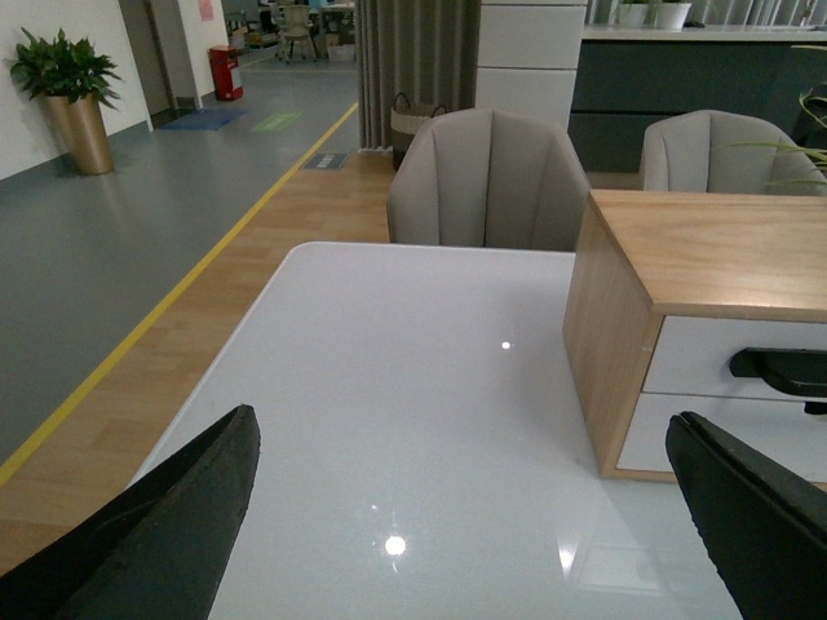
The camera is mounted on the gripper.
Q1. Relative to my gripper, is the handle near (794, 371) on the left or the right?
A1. right

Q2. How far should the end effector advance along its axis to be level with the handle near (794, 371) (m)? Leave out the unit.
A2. 0.241

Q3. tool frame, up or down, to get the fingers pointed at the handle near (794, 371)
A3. down

